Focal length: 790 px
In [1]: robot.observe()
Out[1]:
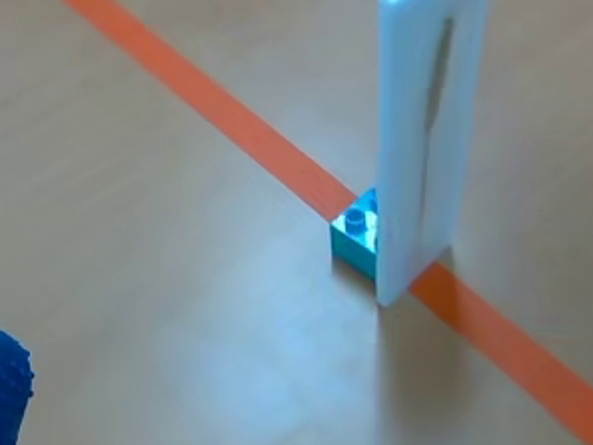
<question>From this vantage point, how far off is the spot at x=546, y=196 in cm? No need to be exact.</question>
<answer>35cm.</answer>
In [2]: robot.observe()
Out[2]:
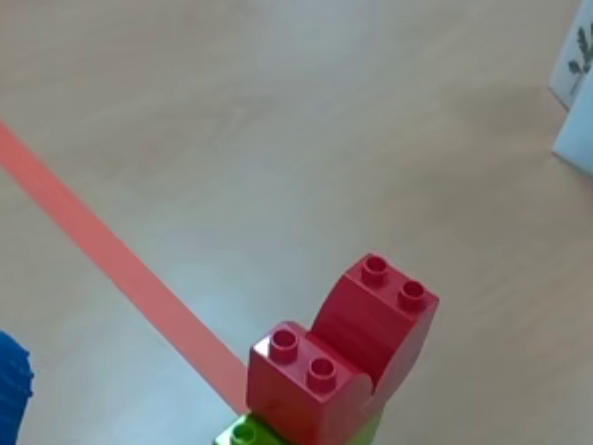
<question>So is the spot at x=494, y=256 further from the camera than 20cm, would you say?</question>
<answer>Yes.</answer>
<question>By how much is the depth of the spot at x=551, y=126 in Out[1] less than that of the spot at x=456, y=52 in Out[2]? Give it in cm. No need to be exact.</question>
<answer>17cm.</answer>
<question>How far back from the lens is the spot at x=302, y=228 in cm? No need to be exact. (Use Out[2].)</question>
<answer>41cm.</answer>
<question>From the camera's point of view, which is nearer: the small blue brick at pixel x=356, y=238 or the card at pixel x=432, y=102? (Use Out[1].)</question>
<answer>The card.</answer>
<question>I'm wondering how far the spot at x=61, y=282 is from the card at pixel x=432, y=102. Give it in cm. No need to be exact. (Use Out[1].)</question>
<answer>17cm.</answer>
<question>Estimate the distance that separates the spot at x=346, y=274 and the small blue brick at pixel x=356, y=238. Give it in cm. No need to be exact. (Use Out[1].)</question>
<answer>2cm.</answer>
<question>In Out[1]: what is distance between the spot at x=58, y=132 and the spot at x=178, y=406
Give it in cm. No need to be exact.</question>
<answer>16cm.</answer>
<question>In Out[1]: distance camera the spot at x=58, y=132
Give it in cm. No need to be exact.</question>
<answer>39cm.</answer>
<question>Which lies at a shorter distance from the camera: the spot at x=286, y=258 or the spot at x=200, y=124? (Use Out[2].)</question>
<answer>The spot at x=286, y=258.</answer>
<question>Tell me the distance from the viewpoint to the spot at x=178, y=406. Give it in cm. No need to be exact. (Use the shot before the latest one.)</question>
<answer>30cm.</answer>
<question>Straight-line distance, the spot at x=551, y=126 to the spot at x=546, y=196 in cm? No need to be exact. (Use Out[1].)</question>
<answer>4cm.</answer>
